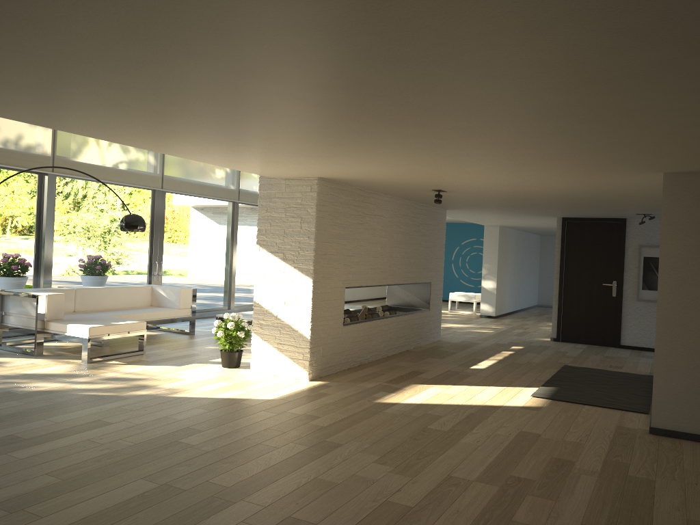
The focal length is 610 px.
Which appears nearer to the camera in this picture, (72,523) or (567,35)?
(567,35)

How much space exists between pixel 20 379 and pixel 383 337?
3816 mm

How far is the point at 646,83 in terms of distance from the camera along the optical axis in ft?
7.66

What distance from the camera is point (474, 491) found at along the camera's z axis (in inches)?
128

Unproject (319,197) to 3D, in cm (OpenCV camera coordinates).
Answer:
(-29, -55, 582)

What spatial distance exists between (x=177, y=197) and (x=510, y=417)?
268 inches

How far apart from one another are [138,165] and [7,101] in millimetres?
5994

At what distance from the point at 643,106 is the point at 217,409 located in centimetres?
354

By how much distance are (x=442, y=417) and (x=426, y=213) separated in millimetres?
4095

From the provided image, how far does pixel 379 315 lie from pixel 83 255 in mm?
4123

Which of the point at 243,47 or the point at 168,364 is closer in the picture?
the point at 243,47

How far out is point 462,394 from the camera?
18.2 feet

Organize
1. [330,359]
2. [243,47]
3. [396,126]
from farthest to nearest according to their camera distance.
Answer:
[330,359] > [396,126] > [243,47]

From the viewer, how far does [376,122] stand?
324cm

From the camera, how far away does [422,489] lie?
3.25m

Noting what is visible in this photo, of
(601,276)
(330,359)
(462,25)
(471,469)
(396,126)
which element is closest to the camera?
(462,25)

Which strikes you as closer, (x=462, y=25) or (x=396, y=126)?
(x=462, y=25)

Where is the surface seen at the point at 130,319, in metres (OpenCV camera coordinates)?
(-2.49, 0.74, 6.89)

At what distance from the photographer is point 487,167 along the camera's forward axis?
4.69 m

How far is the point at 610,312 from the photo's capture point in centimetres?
919

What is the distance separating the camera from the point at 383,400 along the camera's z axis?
5160 millimetres

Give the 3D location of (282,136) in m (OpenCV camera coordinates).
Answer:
(-0.42, -0.74, 3.78)

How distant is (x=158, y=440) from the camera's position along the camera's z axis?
3846mm
